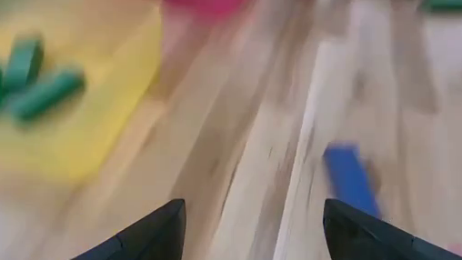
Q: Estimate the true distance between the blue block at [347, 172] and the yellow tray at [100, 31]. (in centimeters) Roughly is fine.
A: 30 cm
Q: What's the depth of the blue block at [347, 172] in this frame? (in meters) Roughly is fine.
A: 0.23 m
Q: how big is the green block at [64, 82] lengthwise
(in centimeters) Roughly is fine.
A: 7 cm
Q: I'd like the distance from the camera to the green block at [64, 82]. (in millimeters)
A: 280 mm
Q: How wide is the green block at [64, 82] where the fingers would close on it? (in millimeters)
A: 26 mm
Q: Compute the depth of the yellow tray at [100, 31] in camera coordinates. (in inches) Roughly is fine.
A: 13 in
